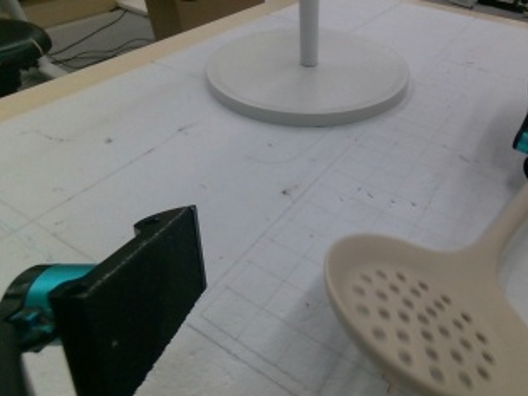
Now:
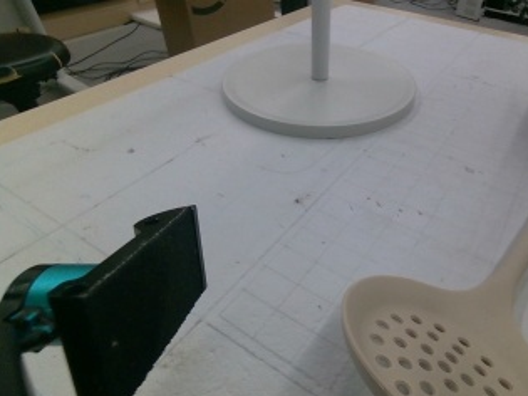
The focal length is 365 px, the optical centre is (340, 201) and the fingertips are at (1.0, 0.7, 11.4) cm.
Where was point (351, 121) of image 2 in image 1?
[341, 109]
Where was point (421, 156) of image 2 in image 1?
[414, 145]
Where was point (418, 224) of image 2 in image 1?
[411, 215]
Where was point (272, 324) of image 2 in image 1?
[257, 324]
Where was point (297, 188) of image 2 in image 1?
[284, 179]
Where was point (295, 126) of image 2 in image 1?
[283, 114]
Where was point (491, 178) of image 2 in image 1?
[487, 167]
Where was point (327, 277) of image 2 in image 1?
[316, 273]
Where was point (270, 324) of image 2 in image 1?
[255, 324]
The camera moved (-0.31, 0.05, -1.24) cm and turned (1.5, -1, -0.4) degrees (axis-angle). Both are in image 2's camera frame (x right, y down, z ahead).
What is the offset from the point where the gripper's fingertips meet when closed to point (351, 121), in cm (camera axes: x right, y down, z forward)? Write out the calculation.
Match in image 1: (341, 109)
Lens distortion: small
Without the rotation = (341, 109) rotated by (-1.5, 1, 0.4) degrees = (348, 119)
Disparity in x = 348 - 351 = -3 px, too small to triangulate
Depth ≈ 33.1 cm
Right of the camera = (x - centre x) · depth / focal length = (351 - 340) · 33.1 / 365 = 1.0 cm
Down from the camera = (y - centre y) · depth / focal length = (121 - 201) · 33.1 / 365 = -7.3 cm
Offset = (right, down, depth) - fingertips = (1.0, -7.3, 33.1) - (1.0, 0.7, 11.4) = (0.0, -8.0, 21.7) cm
Would the fingertips close on that exact spot? no
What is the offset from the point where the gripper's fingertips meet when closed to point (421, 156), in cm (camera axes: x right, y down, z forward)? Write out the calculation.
Match in image 1: (414, 145)
Lens distortion: small
Without the rotation = (414, 145) rotated by (-1.5, 1, 0.4) degrees = (421, 155)
Disparity in y = 155 - 156 = -1 px, too small to triangulate
Depth ≈ 31.4 cm
Right of the camera = (x - centre x) · depth / focal length = (421 - 340) · 31.4 / 365 = 7.0 cm
Down from the camera = (y - centre y) · depth / focal length = (156 - 201) · 31.4 / 365 = -3.9 cm
Offset = (right, down, depth) - fingertips = (7.0, -3.9, 31.4) - (1.0, 0.7, 11.4) = (6.0, -4.6, 20.0) cm
Would the fingertips close on that exact spot? no
